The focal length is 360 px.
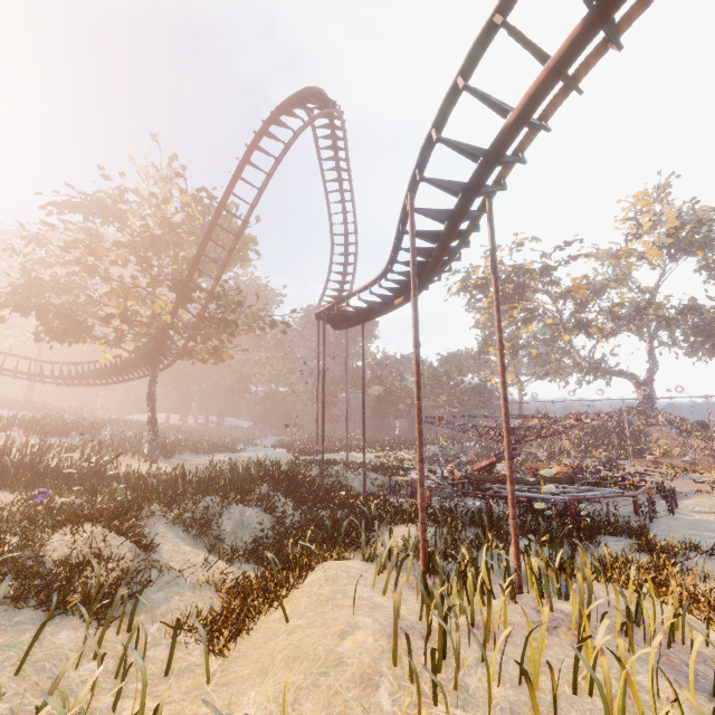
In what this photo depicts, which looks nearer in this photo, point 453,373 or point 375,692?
point 375,692

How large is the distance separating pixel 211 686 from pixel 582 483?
61.3 ft

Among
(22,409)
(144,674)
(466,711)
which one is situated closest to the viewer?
(466,711)

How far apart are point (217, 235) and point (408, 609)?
23575 mm

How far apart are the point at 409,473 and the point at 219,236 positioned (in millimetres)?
20228

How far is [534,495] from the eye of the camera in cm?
1477

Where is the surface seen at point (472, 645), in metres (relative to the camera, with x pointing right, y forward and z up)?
(1.73, 5.41, -4.35)

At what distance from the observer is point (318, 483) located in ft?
69.2

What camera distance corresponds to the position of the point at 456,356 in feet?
256

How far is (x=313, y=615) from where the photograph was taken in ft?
22.3

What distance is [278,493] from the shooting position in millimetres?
15516

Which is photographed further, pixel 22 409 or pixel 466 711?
pixel 22 409

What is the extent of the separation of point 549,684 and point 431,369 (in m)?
75.6

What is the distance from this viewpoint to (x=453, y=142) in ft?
24.5

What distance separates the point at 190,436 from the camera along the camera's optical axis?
160 feet

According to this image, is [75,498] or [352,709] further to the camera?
[75,498]

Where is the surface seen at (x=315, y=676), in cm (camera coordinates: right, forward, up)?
(-57, 484, -432)

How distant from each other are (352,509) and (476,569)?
11.0 m

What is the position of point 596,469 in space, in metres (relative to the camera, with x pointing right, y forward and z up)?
(10.44, 15.64, -4.91)

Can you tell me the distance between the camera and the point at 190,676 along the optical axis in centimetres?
575

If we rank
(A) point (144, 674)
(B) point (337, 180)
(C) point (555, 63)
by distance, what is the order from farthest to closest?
1. (B) point (337, 180)
2. (C) point (555, 63)
3. (A) point (144, 674)

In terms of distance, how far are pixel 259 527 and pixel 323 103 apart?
2324 cm

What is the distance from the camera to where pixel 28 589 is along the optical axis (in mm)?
6484
